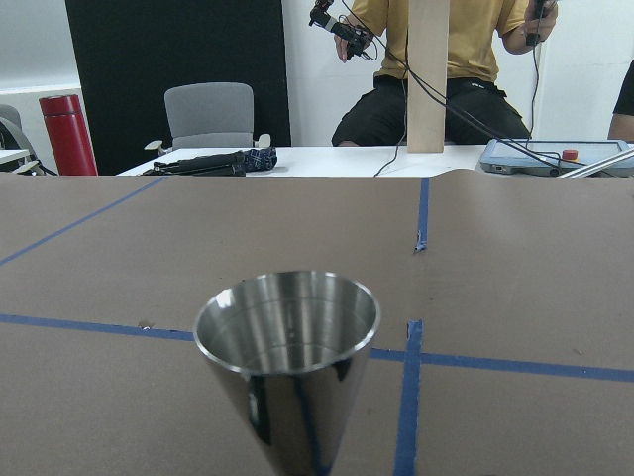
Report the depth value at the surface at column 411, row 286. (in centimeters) 36.5 cm, roughly.
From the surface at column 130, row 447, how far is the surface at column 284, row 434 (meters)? 0.152 m or so.
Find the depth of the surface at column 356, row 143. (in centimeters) About 138.1 cm from the camera.
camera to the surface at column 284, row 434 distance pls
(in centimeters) Close to 12.0 cm.
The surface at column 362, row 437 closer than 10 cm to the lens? No.
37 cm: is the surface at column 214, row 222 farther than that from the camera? Yes.
